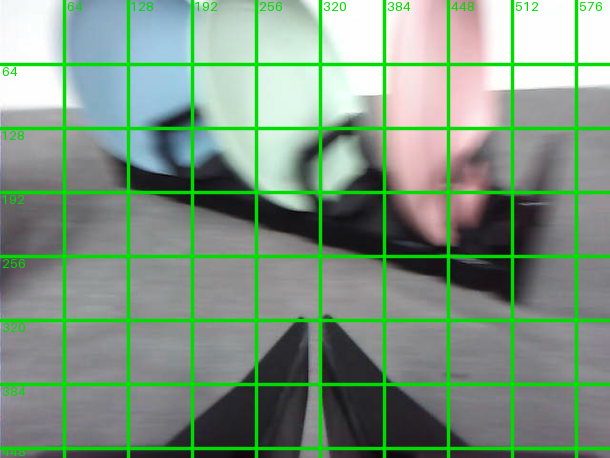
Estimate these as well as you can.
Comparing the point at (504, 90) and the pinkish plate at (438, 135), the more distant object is the point at (504, 90).
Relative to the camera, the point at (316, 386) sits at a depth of 0.245 m.
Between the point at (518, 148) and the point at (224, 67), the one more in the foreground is the point at (224, 67).
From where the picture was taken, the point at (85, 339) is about 0.284 m away.
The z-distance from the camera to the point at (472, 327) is 0.276 m.
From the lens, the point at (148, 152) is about 0.429 m away.
